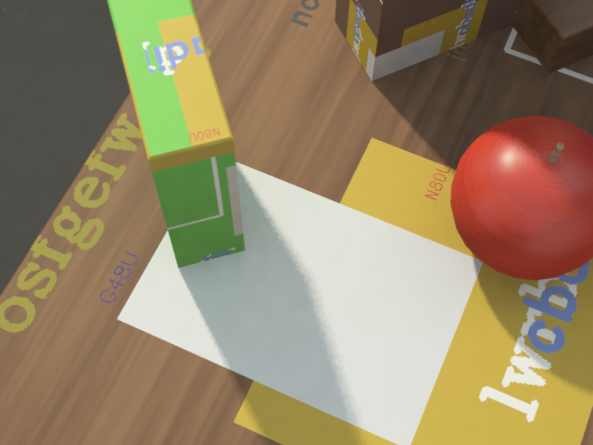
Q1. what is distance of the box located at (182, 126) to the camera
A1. 0.299 meters

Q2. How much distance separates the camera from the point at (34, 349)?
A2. 0.358 meters

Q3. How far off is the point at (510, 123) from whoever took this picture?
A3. 0.347 meters

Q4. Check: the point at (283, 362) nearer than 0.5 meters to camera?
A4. yes

